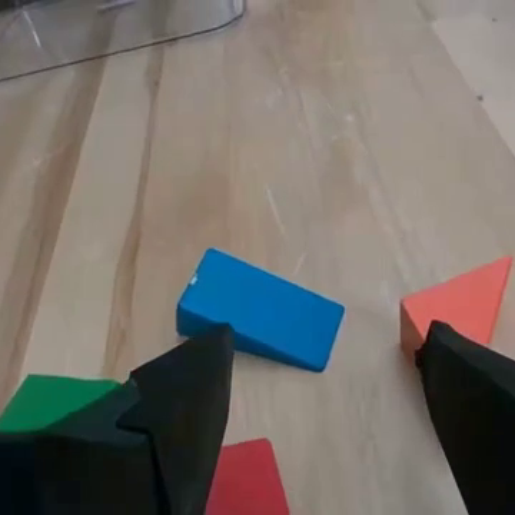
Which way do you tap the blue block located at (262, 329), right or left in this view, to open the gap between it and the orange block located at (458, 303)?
Left
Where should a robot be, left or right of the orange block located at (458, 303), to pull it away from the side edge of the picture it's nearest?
Left
